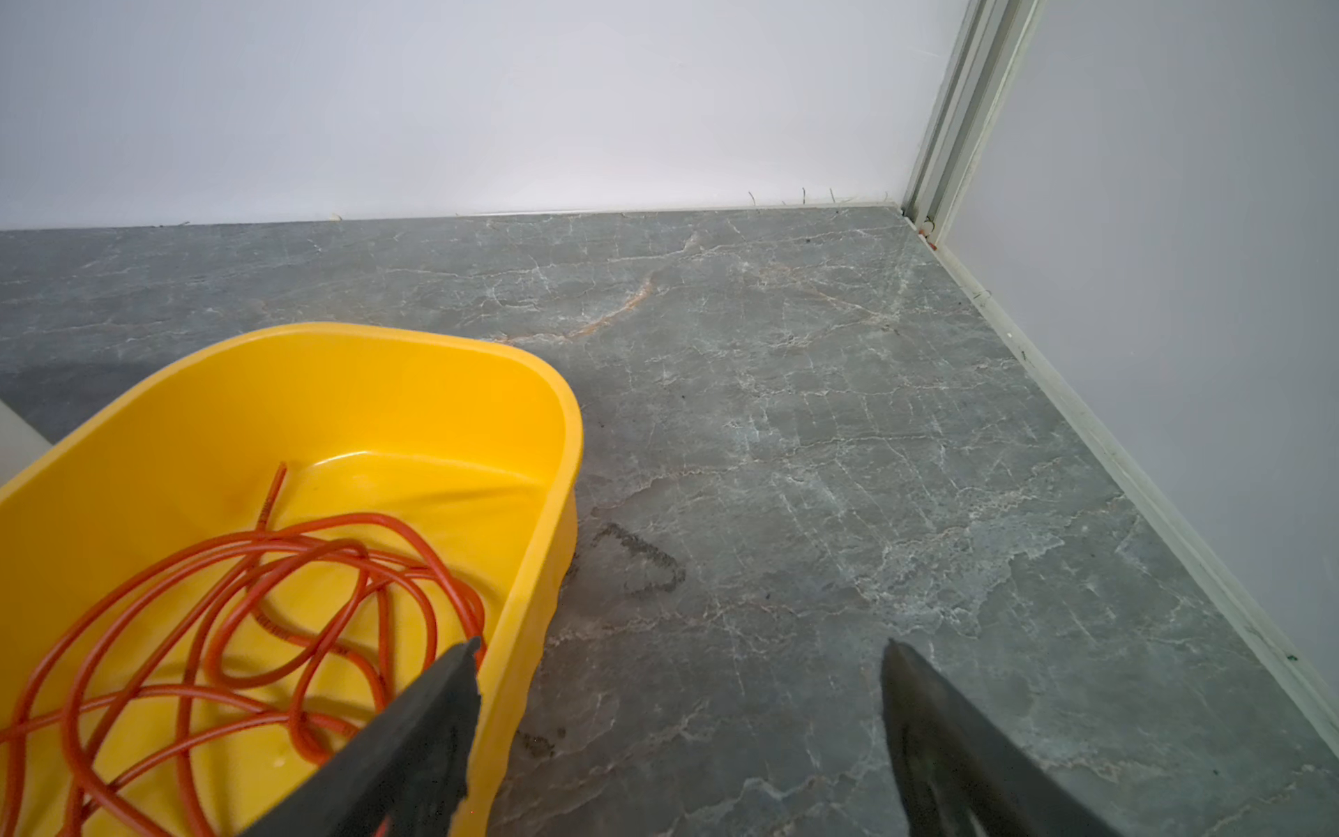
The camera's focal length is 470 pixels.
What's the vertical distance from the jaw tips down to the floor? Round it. 8 centimeters
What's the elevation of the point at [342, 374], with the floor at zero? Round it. 5 centimeters
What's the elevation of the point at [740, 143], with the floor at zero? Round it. 3 centimeters
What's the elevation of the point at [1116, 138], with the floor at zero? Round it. 9 centimeters
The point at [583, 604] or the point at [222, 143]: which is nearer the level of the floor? The point at [583, 604]
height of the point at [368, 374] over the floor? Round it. 5 centimeters
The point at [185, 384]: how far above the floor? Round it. 6 centimeters
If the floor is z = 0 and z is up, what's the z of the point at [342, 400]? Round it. 4 centimeters
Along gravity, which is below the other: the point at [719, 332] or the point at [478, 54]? The point at [719, 332]
